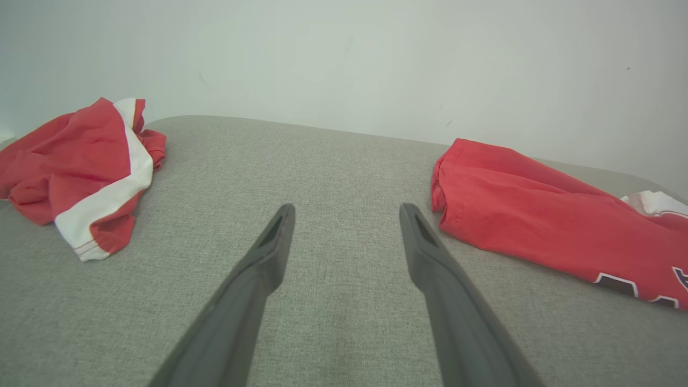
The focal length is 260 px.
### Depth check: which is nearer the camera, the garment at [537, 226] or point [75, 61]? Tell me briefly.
That's the garment at [537, 226].

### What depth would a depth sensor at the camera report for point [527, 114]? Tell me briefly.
About 622 mm.

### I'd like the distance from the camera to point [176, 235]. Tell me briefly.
218 mm, roughly.

